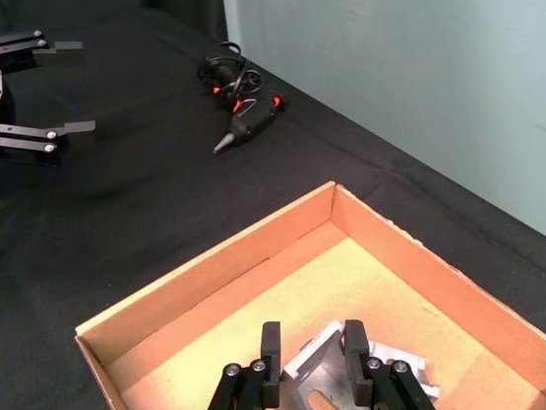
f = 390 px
### For this image, is the camera closer to the spot at x=76, y=27 or not, when compared with the spot at x=352, y=204? Format: JSON
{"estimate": false}

### Check whether the distance from the camera to the spot at x=126, y=373 exceeds 300 mm. Format: JSON
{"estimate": false}

### Is the spot at x=35, y=291 more in the foreground than the spot at x=203, y=19? Format: JSON
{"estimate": true}

### The spot at x=126, y=373 from the spot at x=203, y=19, distance? Use mm. Format: JSON
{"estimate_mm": 848}

### How far is the spot at x=302, y=53 from me, looking through this camera? Use mm. Format: JSON
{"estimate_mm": 853}

### Tell me how far into the scene the spot at x=20, y=149 sits, measured from the camera. Use mm. Format: JSON
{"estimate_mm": 242}

